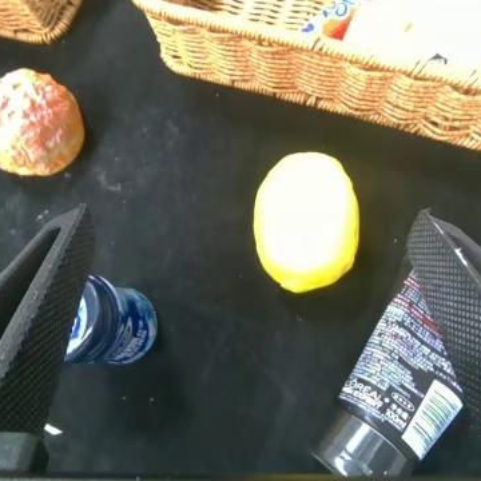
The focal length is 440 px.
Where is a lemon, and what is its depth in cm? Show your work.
Pixel: (306, 202)
Edge pixels: (306, 152), (306, 290)
Apparent size = 290 - 152 = 138 px
True size ≈ 7.7 cm
Depth = focal length * true size / apparent size = 440 * 7.7 / 138 = 24.6 cm
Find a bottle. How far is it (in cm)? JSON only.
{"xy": [112, 333], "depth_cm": 22.4}
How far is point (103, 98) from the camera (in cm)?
34.2
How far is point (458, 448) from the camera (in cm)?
23.4
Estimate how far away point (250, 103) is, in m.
0.31
